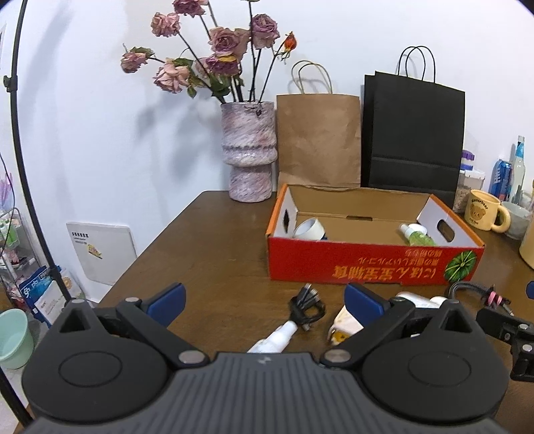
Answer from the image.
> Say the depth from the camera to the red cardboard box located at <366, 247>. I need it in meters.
Somewhere near 0.293 m.
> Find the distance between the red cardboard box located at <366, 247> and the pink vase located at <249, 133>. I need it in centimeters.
Just about 36.4 cm.
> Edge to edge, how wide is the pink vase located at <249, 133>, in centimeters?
Somewhere near 12.6 cm.
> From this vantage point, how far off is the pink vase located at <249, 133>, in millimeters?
The pink vase located at <249, 133> sits about 525 mm away.
